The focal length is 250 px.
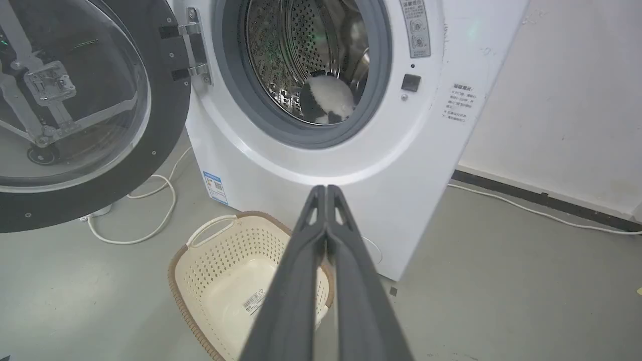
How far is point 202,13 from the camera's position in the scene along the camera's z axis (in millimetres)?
438

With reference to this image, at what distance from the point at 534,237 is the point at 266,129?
86.5cm

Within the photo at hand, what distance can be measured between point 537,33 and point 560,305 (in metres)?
0.710

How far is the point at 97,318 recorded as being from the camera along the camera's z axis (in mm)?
528

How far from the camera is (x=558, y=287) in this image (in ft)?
2.034

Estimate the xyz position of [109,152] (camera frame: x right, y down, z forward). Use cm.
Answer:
(-35.6, -4.7, 40.1)

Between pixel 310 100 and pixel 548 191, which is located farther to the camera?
pixel 548 191

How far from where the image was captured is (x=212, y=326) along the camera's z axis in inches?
19.95

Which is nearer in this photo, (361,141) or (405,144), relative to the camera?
(405,144)

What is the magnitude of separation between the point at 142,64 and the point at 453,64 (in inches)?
18.87

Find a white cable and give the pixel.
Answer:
[154, 232]

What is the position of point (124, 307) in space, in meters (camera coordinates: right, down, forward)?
(-0.458, 0.296, 0.551)

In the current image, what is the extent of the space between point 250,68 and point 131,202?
642 millimetres

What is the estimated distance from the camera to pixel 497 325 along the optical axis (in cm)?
55.1

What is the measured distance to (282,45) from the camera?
24.42 inches

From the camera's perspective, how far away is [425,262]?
67.6 cm

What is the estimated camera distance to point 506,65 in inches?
27.21
